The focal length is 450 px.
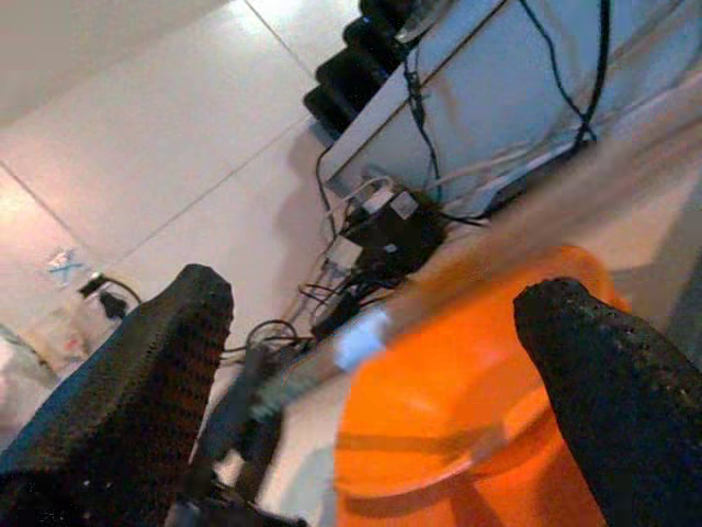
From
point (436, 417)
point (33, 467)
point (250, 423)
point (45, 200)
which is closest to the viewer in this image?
point (33, 467)

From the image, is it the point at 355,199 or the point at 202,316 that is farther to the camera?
the point at 355,199

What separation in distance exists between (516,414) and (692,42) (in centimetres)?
37.2

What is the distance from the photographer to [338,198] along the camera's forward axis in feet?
2.877

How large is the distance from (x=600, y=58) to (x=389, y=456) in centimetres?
33.5

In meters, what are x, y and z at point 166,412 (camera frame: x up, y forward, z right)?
(-0.024, 0.069, -0.029)

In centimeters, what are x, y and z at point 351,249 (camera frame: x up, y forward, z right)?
(1.2, 70.3, 0.1)

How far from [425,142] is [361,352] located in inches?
20.87

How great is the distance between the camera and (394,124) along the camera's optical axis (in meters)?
0.643

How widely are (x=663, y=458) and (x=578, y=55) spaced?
0.445 m

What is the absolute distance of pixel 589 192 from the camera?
0.092 meters

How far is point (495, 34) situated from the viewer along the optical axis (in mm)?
443

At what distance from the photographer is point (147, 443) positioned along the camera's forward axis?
6.4 centimetres

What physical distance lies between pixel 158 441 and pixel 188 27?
3.043 feet

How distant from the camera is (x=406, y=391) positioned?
1.037 feet

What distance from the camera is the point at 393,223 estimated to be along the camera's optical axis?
0.665m

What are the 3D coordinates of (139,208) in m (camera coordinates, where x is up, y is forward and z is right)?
(0.084, 0.745, -0.361)

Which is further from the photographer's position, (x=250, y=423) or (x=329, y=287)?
(x=329, y=287)

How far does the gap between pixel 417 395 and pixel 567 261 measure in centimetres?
14.1

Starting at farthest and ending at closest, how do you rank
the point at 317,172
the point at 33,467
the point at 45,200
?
1. the point at 317,172
2. the point at 45,200
3. the point at 33,467

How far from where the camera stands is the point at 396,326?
133 millimetres

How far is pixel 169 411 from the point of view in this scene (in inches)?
2.75

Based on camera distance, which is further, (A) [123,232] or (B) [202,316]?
(A) [123,232]
